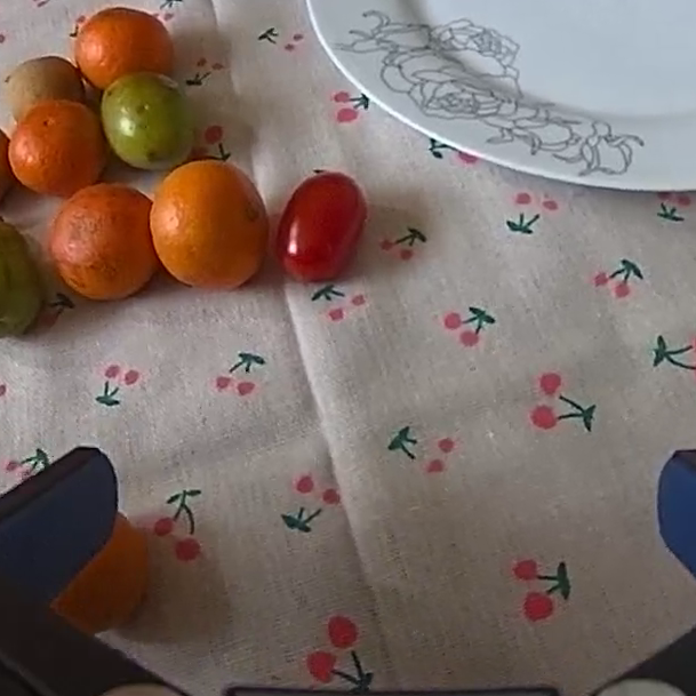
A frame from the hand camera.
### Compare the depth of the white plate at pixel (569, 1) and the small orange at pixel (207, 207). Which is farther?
white plate

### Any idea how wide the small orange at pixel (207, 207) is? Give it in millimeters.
29

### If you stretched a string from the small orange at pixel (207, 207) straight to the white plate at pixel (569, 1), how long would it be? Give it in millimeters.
143

